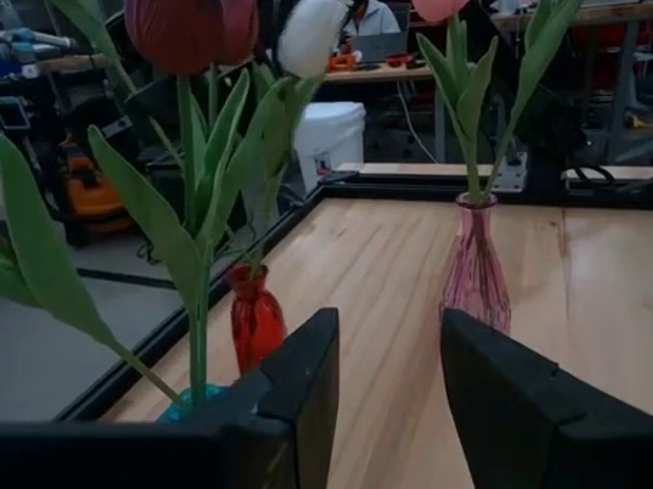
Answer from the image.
i need the depth for the surface at (x=403, y=267)
Reply in plain English. -> Estimated at 58.0 cm.
What's farther from the viewpoint: the surface at (x=75, y=426) or the surface at (x=378, y=225)? Reply in plain English. -> The surface at (x=378, y=225) is further away.
Tell me the distance from the camera to the surface at (x=287, y=99). Reply in plain English. -> 31.4 cm.
